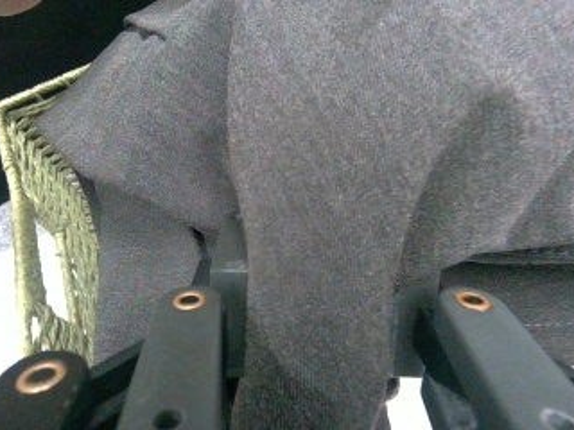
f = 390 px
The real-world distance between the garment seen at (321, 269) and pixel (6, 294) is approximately 34.4 cm.
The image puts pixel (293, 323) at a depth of 8.0 cm.
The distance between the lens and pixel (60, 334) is 20.2 cm.
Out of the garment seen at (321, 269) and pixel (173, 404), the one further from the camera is the garment seen at (321, 269).
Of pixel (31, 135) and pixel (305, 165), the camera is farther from pixel (31, 135).
